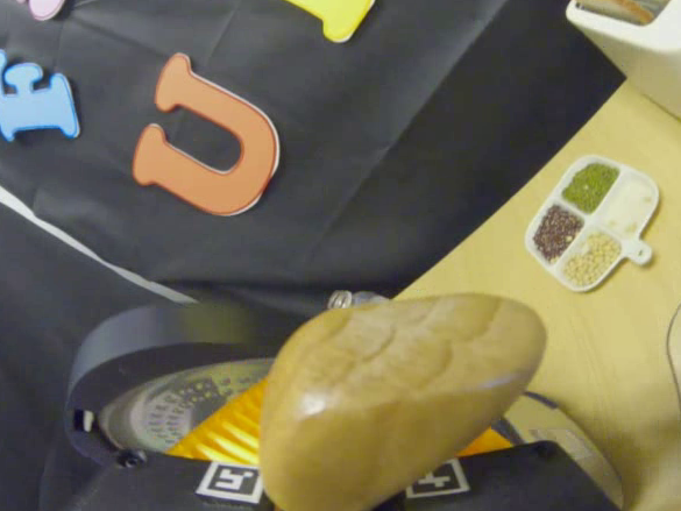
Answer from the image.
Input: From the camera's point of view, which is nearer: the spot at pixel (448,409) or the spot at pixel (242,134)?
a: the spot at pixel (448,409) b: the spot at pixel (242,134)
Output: a
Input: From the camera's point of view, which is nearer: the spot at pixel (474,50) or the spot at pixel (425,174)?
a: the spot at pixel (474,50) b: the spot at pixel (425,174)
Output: a
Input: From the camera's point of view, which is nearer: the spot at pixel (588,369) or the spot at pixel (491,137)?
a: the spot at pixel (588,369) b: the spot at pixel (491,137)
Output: a
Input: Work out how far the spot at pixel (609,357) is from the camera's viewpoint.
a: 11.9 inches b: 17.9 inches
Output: a
